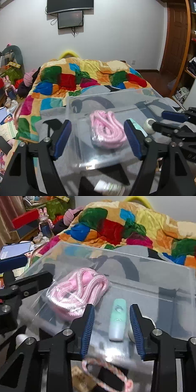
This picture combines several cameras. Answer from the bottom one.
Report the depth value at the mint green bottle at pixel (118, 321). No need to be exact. The mint green bottle at pixel (118, 321) has a depth from the camera of 18 cm.
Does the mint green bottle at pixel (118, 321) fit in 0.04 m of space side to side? yes
